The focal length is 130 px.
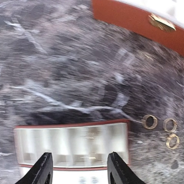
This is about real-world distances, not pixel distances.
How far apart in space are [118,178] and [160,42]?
212 mm

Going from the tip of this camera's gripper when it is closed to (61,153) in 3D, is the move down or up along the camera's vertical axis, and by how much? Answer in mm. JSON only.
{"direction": "down", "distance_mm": 29}

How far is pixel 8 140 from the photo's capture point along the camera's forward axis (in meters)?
0.185

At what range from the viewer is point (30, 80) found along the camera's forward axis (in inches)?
8.00

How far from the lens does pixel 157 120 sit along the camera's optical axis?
0.580 feet

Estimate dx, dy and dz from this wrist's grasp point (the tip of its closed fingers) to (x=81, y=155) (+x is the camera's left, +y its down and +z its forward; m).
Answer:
(0.004, 0.029, 0.063)

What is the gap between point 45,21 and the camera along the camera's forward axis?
227 millimetres

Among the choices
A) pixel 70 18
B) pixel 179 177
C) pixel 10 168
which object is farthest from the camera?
pixel 70 18

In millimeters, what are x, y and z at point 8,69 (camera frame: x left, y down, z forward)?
(158, -42, 212)

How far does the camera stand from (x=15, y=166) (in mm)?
175

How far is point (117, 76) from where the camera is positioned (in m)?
0.194

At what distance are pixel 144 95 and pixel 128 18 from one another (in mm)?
122

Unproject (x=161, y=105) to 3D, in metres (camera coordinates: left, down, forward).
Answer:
(-0.106, 0.021, 0.181)

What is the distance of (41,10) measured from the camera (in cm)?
23.5

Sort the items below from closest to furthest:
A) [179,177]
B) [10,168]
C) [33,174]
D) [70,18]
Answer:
[33,174] → [179,177] → [10,168] → [70,18]

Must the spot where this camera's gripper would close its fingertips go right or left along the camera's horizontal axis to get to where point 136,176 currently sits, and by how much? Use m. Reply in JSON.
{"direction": "right", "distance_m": 0.035}

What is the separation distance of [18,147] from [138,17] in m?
0.264

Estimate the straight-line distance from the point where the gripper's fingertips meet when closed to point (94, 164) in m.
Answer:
0.069

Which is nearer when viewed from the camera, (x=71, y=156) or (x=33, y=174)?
(x=33, y=174)

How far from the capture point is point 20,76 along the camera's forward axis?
0.206 meters

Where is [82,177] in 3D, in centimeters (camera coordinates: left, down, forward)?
(1.0, 10.9, 14.3)

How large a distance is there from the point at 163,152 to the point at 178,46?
0.168 metres

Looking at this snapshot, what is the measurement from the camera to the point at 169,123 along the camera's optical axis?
0.572 ft

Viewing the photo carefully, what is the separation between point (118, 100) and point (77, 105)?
60 mm

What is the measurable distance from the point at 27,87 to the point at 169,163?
26.2 cm

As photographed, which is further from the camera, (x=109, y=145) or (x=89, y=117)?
(x=89, y=117)

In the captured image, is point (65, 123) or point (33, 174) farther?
point (65, 123)
